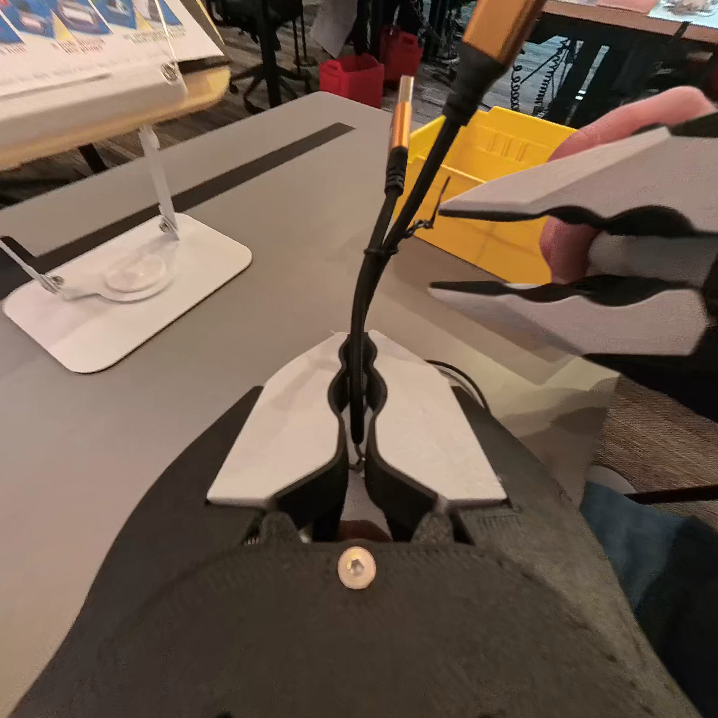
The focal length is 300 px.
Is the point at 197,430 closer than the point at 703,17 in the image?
Yes

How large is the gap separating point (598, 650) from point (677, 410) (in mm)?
1537

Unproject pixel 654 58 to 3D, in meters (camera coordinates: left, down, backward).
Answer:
(-1.038, -1.056, -1.059)

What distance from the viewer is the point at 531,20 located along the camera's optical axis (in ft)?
0.208

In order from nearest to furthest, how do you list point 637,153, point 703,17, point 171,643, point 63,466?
point 171,643
point 637,153
point 63,466
point 703,17

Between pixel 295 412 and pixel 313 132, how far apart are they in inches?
27.19

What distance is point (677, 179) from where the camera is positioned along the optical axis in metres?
0.091

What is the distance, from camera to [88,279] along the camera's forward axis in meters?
0.342

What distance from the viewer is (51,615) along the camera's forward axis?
7.54 inches

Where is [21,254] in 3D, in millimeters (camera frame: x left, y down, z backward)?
(414, -128, -370)

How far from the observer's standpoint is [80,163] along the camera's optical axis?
70.22 inches

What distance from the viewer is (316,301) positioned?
350 mm

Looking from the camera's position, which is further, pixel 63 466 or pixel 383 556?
pixel 63 466

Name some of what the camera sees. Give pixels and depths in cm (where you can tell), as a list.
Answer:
- grey bench (116, 407): 26.8 cm
- instruction sheet (97, 42): 21.7 cm
- black cable (359, 311)
- thin tie (380, 252)
- orange plug (400, 120): 11.0 cm

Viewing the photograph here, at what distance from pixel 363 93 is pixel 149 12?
2.702 meters

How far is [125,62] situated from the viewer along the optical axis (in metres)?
0.222

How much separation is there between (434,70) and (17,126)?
13.825 feet

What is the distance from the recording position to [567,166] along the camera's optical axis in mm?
93
